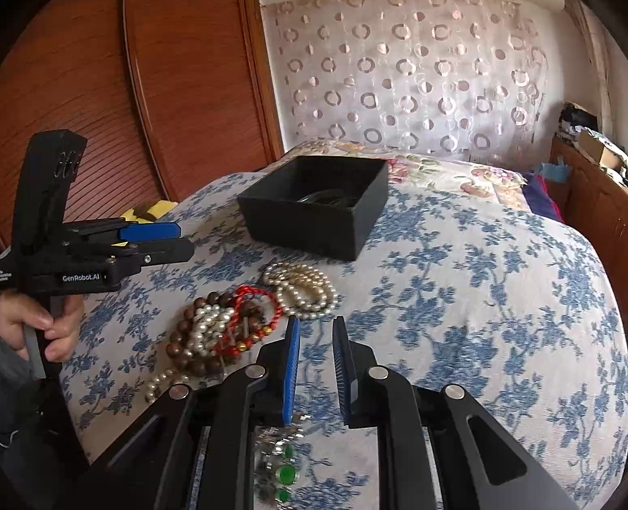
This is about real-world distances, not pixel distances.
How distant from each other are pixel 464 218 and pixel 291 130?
2.325m

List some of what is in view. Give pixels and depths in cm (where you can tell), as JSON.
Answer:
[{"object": "pearl strand", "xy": [303, 289]}, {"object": "black box", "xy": [314, 227], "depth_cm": 22.2}, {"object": "wooden wardrobe", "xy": [127, 91]}]

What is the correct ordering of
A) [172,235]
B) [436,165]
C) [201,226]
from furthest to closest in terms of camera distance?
[436,165] > [201,226] > [172,235]

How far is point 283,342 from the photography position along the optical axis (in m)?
0.096

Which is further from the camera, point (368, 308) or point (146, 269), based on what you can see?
point (146, 269)

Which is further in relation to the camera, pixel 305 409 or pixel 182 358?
pixel 182 358

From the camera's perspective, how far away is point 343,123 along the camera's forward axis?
1978mm

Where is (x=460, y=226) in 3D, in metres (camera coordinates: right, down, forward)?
(0.166, -0.033, 0.246)

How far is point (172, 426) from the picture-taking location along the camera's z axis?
4.8 cm

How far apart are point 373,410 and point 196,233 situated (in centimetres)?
32.3

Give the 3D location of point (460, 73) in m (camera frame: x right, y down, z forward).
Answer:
(1.098, -1.384, 1.256)

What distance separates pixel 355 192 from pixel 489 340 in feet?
0.748

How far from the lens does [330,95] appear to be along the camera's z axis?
184.6 centimetres

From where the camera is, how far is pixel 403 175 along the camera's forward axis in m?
1.058

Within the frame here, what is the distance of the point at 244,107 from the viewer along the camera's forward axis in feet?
3.701

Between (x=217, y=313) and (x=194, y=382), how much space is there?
0.059 meters

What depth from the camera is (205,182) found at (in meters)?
1.044

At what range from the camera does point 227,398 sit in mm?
62
